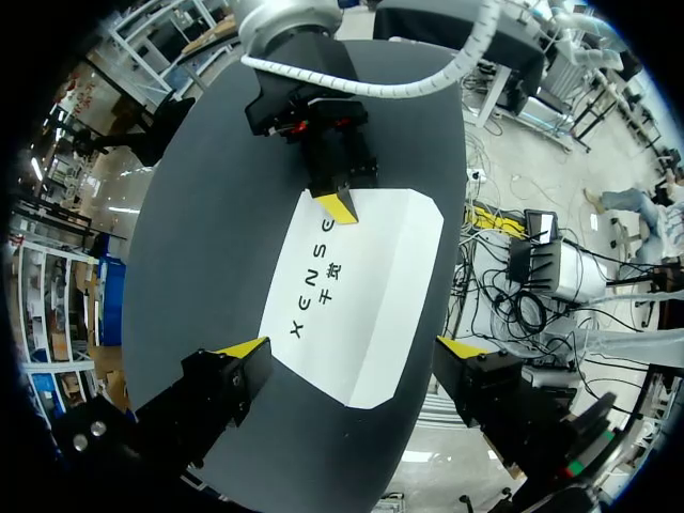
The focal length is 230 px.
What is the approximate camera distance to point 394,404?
0.252 m

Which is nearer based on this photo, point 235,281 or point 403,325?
point 403,325

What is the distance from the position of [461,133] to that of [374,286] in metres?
0.304

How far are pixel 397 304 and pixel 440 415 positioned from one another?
1055 mm

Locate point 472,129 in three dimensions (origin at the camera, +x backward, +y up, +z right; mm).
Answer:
(-1087, 849, 765)

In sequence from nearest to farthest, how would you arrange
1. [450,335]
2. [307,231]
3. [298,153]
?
[307,231], [298,153], [450,335]

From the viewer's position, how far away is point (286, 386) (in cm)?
27.5

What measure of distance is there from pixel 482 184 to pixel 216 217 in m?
1.205

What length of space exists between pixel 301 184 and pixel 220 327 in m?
0.255

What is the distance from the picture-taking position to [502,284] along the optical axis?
0.850 m

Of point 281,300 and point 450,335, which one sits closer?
point 281,300

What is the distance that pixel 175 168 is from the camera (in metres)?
0.376

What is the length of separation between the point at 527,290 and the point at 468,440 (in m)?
0.845

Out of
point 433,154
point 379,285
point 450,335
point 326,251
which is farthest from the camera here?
point 450,335

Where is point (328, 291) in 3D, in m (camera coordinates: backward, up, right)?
(-0.201, -0.024, -0.021)

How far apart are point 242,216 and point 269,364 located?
0.941 ft

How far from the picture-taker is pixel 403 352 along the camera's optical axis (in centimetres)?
17.9

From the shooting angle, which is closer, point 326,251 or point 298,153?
point 326,251

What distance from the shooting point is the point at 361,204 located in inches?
8.08

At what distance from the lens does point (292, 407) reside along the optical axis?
269 mm

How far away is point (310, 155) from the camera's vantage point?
166 millimetres

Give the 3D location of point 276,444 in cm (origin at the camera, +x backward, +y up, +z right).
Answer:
(-26.2, -29.0, -12.1)

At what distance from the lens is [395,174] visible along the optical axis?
29.6 centimetres
